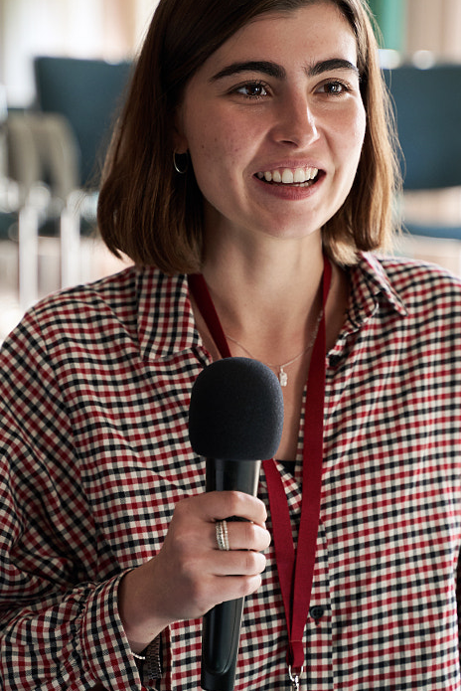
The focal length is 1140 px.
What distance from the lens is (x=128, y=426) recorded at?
1055 millimetres

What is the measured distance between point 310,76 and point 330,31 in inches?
2.1

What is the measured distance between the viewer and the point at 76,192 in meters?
3.29

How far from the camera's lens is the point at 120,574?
0.96 meters

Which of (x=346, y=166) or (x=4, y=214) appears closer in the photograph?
(x=346, y=166)

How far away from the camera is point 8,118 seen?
3327mm

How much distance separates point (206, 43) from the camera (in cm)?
106

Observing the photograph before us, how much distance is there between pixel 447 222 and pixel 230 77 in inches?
79.0

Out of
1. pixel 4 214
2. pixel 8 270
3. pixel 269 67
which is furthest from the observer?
pixel 8 270

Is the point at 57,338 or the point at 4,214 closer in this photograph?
the point at 57,338

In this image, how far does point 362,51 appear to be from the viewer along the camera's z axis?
1.13 meters

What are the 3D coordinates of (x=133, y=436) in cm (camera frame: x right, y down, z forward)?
(-9, 8, 105)

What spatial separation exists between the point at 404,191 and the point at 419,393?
2256mm

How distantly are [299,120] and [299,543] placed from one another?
0.38 meters

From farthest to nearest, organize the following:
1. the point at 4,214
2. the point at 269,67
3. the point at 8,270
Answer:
1. the point at 8,270
2. the point at 4,214
3. the point at 269,67

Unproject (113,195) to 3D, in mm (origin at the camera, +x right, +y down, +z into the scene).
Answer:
(-122, -157, 1186)

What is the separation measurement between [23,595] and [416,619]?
0.37 metres

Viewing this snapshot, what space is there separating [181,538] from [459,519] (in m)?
0.44

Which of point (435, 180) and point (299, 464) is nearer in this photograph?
point (299, 464)

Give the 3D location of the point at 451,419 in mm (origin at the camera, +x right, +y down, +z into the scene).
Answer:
(217, 72, 1122)

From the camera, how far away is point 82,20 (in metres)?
7.17

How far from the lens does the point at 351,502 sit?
1083 millimetres

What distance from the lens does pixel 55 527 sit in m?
1.09
